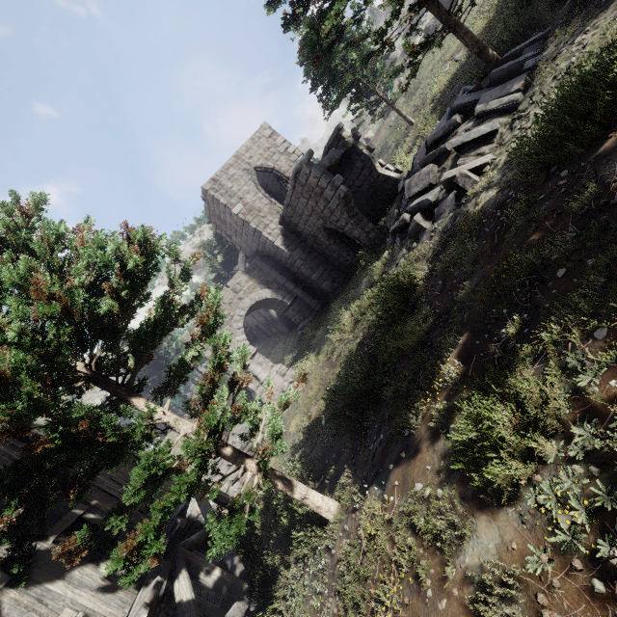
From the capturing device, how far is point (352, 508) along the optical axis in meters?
5.95

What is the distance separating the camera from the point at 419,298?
752cm

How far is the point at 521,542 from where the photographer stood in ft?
9.38

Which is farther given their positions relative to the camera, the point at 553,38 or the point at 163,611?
the point at 163,611

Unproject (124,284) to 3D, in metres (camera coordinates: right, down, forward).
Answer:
(-3.06, -0.39, 5.14)

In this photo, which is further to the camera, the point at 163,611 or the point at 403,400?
the point at 163,611

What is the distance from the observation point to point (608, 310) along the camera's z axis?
3.12 m

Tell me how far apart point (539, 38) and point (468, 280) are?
784 centimetres

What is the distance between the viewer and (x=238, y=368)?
7.37 metres

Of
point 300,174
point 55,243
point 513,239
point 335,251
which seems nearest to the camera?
point 55,243

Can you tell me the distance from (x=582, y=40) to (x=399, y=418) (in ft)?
28.3

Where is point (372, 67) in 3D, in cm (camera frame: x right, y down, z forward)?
(367, -1378, 1767)

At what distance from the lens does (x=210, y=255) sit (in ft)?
181

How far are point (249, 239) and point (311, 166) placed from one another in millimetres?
8113

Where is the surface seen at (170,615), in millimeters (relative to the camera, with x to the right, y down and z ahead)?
(-3850, 8546, 8586)

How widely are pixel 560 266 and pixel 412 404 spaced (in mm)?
3049

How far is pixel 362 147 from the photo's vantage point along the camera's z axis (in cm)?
1441

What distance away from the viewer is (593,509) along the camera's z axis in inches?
100.0

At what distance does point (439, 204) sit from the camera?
8.92 meters

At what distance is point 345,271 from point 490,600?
15.9 m

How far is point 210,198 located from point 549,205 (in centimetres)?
1644

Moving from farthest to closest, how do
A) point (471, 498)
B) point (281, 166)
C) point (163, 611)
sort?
point (281, 166) > point (163, 611) > point (471, 498)

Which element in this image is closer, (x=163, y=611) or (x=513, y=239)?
(x=513, y=239)
